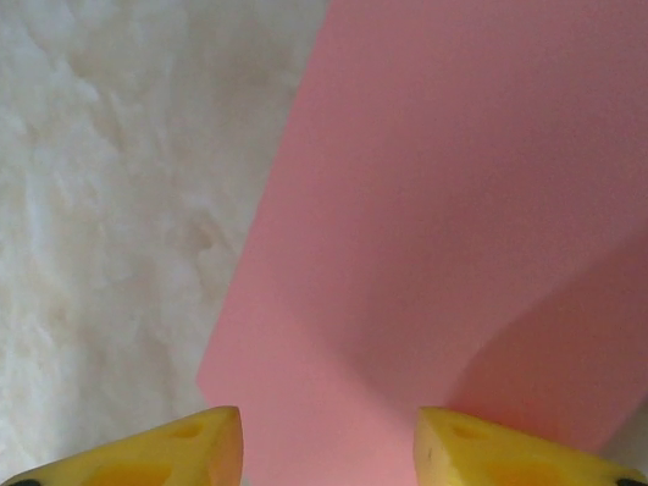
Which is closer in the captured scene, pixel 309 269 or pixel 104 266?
pixel 309 269

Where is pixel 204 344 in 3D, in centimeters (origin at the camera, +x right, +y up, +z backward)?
(-4.0, -3.4, -15.9)

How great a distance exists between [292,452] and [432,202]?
0.279 feet

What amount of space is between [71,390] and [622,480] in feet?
0.75

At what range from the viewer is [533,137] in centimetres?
9.1

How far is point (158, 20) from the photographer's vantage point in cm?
15.5

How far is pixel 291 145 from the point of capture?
0.417ft

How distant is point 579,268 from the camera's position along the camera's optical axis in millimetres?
89

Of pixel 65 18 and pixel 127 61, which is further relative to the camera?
pixel 65 18

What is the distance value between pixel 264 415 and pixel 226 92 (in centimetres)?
9.7

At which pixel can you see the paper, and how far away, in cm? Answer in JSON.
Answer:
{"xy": [460, 182], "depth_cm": 10.1}

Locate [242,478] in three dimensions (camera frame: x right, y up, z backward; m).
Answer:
(-0.027, -0.077, -0.155)

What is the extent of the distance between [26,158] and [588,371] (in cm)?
24.3

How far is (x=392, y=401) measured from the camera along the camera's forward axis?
0.382ft

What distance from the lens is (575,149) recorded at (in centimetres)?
8.7

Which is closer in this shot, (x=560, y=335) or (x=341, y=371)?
(x=560, y=335)

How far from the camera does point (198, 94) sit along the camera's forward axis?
14.7 cm

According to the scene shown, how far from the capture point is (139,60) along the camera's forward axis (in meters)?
0.16
